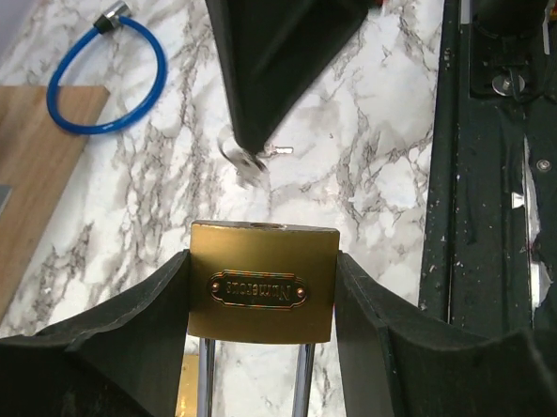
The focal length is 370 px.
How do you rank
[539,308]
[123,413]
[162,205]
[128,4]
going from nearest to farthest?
[123,413]
[539,308]
[162,205]
[128,4]

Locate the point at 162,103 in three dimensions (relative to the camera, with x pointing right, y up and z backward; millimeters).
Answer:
(-158, 142, -502)

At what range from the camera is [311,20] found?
6.26 inches

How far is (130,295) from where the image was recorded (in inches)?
3.85

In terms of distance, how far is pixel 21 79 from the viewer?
1.996 ft

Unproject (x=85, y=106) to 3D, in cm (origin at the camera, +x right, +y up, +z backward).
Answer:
(-27.2, 14.3, -51.9)

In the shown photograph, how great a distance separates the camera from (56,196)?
472 millimetres

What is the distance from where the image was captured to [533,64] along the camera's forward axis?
38.2 centimetres

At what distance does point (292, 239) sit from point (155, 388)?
6.7 centimetres

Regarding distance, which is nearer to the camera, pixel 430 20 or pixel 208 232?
pixel 208 232

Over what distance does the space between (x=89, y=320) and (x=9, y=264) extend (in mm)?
450

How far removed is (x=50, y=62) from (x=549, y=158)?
71.1cm

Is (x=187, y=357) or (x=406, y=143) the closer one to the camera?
(x=187, y=357)

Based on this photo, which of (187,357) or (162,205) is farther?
(162,205)

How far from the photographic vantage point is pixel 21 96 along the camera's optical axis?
1.857 feet

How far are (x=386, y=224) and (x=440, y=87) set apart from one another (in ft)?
0.579

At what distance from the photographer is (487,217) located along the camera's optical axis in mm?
337

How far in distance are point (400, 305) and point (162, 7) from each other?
65.0cm

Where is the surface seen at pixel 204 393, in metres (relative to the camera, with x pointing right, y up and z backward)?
(-0.030, -0.076, -0.148)

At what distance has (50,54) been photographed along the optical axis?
61.6cm

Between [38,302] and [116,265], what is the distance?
10.3 cm

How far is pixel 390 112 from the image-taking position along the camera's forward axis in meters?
0.409

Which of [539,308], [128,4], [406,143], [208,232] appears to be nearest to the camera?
[208,232]
